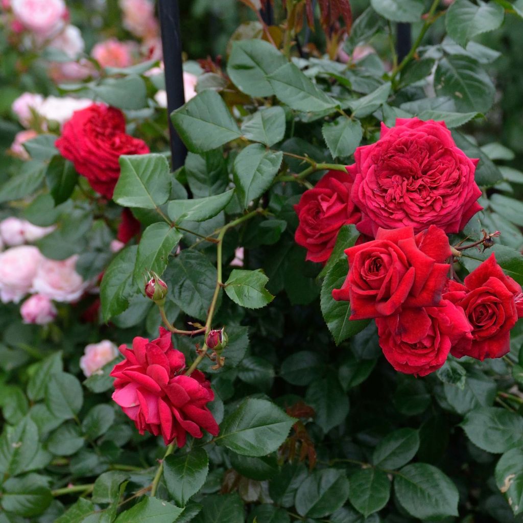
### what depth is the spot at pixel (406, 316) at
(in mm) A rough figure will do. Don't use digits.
Five hundred ninety-three millimetres.

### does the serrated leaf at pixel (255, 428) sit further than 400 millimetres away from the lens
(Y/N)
Y.

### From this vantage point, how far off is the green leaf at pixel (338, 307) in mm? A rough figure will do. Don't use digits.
Six hundred forty-five millimetres.

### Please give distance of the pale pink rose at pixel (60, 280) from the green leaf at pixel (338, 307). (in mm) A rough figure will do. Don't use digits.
Four hundred ninety-one millimetres.

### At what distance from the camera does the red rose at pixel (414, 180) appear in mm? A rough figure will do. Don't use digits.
Six hundred thirty-nine millimetres.

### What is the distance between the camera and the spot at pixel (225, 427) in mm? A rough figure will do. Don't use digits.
Six hundred ninety millimetres.

